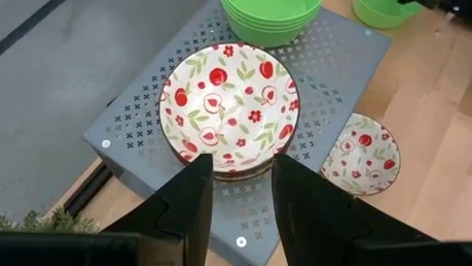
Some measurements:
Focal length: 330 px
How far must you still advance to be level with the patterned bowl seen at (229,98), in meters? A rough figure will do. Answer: 0.22
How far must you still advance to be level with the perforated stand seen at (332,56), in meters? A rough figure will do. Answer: 0.31
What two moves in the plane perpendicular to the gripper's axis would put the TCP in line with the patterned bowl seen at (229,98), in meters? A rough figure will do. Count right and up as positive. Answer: 0.01, -0.04
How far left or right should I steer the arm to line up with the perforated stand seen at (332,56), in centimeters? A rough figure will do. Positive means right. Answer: 14
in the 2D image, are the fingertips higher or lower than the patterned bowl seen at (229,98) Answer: Lower.
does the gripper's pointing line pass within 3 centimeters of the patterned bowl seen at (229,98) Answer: Nope.
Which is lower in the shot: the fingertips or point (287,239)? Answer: Point (287,239).
